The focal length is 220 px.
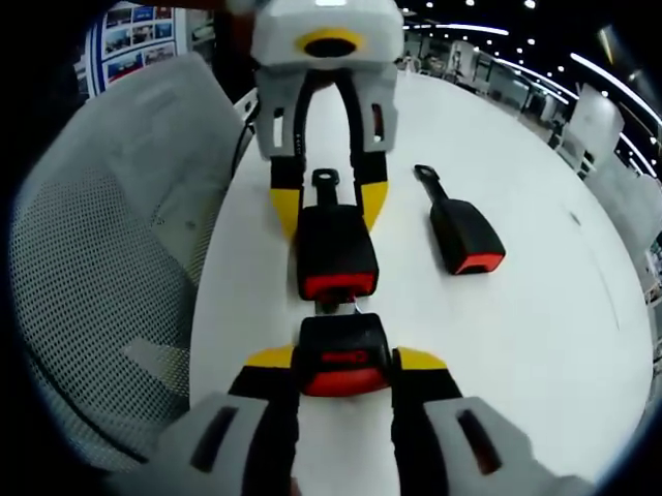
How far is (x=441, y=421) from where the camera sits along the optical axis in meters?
0.049

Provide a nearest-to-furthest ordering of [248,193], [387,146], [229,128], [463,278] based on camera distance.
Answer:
[387,146], [463,278], [248,193], [229,128]

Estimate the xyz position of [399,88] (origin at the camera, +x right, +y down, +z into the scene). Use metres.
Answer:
(0.219, -0.585, 0.586)

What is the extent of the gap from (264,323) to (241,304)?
0.023 meters

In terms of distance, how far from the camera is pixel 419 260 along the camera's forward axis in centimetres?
16.7

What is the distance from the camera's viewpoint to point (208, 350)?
0.390 ft

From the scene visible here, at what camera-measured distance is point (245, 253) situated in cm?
16.5

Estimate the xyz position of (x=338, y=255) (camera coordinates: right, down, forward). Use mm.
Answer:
(1, 1, 135)

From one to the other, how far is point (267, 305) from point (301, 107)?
13.5cm

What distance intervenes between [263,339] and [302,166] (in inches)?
4.60

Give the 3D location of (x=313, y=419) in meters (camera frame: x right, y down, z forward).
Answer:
(-0.014, 0.096, 0.100)

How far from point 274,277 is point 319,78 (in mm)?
147

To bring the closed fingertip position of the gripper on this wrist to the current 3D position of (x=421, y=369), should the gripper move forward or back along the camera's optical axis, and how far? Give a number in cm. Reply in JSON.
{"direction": "back", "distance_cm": 4.3}

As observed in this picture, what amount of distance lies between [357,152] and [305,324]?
116mm

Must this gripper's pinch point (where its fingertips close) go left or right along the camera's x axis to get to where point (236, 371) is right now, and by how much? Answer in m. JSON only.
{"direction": "left", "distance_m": 0.068}

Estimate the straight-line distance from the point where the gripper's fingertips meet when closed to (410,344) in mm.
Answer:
43

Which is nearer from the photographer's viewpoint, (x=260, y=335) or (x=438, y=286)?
(x=260, y=335)

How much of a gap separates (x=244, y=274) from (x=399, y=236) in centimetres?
12.9

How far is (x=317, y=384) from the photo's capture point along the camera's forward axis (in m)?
0.099

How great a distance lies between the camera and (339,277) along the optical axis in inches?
5.08

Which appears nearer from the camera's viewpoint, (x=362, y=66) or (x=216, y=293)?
(x=362, y=66)

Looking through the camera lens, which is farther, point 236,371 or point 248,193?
point 248,193

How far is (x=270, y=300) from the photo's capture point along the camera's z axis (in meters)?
0.144

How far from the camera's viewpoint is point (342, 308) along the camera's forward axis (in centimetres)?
13.8

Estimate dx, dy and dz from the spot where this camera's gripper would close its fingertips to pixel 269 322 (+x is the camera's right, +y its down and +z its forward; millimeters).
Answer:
(-49, -16, 9)

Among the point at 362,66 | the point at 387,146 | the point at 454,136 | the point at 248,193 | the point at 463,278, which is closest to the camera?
the point at 362,66

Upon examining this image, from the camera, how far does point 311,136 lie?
0.940 feet
